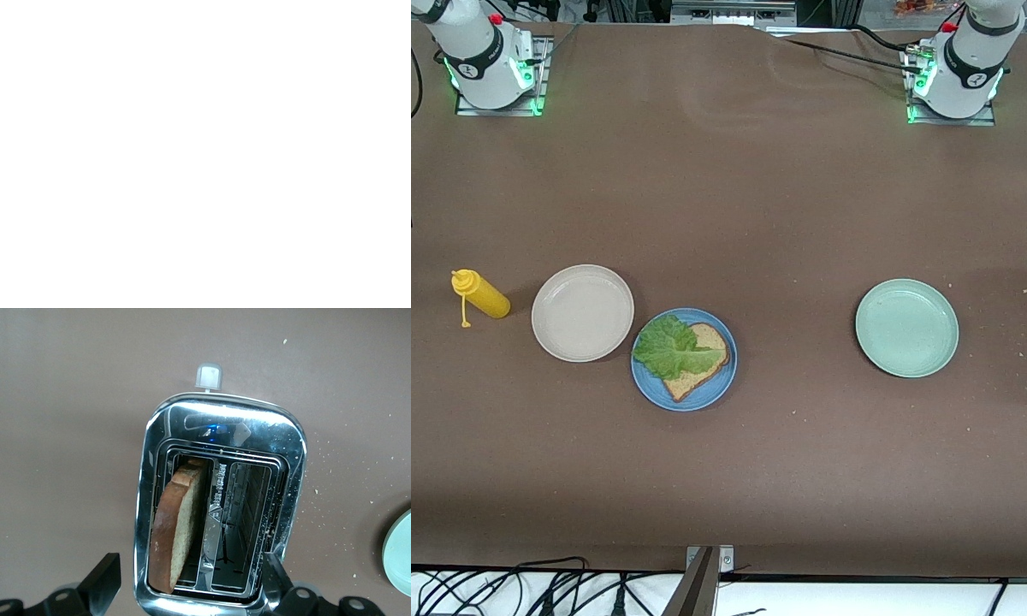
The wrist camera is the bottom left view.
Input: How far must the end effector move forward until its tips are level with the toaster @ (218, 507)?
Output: roughly 70 mm
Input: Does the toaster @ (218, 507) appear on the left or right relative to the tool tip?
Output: right
